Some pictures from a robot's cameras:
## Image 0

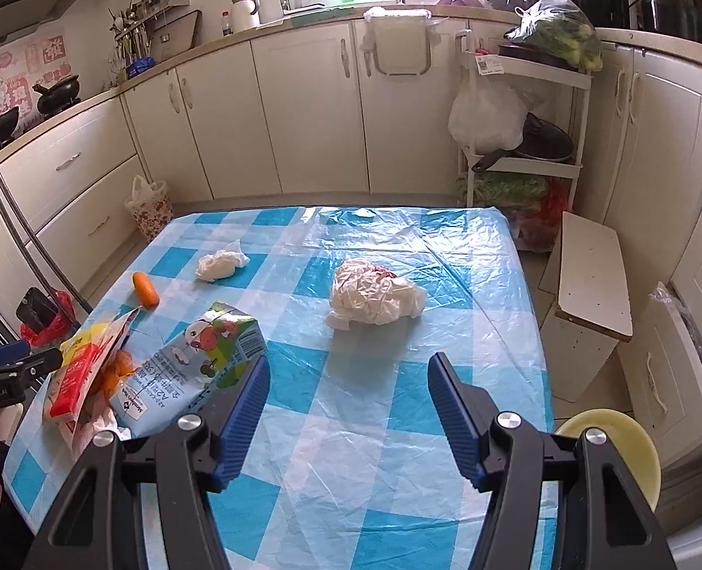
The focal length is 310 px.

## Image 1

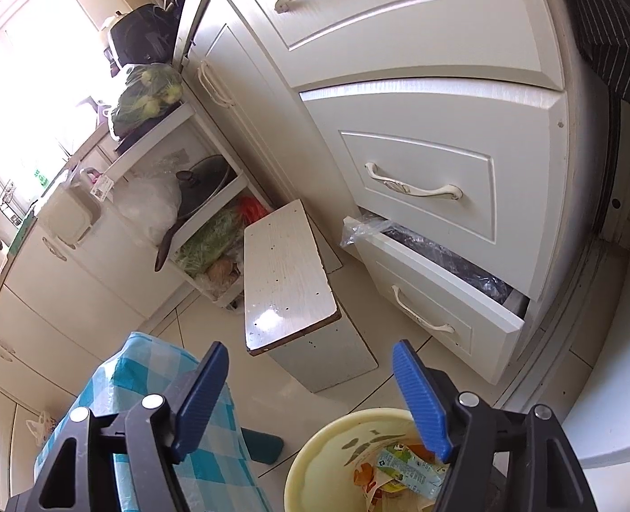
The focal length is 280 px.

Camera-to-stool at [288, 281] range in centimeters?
Approximately 48.8 cm
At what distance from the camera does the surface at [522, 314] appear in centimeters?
Approximately 25.0 cm
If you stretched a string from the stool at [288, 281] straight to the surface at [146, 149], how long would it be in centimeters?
Approximately 51.2 cm
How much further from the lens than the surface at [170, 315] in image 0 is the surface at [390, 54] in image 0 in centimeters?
Approximately 40.5 cm
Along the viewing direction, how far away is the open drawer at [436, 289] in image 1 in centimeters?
Approximately 32.8 cm
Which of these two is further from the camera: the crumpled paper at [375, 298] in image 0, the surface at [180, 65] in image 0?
The surface at [180, 65] in image 0
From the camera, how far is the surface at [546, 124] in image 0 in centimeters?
Approximately 74.3 cm
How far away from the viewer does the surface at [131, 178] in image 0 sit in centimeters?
Approximately 117.4 cm
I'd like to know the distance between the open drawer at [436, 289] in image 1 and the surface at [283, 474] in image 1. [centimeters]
Approximately 51.4 cm
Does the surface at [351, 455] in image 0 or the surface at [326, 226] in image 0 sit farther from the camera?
The surface at [326, 226] in image 0
